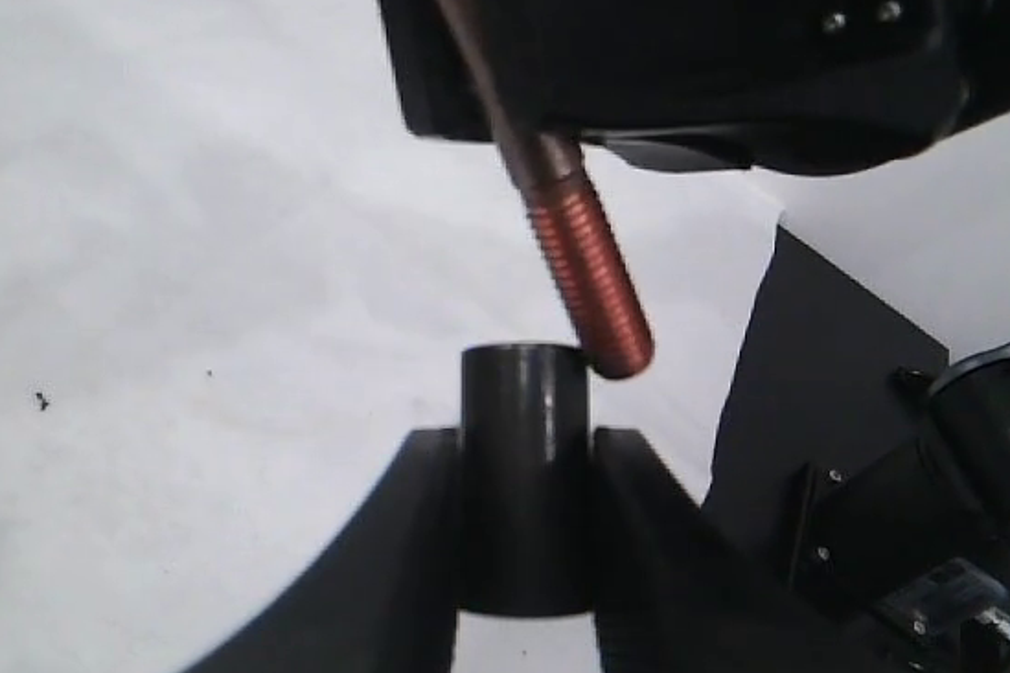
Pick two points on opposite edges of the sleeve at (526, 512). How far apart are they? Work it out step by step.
True size ~ 3.1 cm
Edge pixels: (526, 344), (526, 616)
Apparent size = 616 - 344 = 272 px
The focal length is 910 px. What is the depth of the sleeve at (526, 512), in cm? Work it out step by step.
Distance from the camera = focal length * true size / apparent size = 910 * 3.1 / 272 = 10.4 cm
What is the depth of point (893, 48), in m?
0.120
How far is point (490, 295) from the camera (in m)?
0.564
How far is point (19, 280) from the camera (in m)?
0.419
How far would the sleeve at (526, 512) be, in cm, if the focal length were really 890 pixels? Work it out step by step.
Distance from the camera = focal length * true size / apparent size = 890 * 3.1 / 272 = 10.1 cm
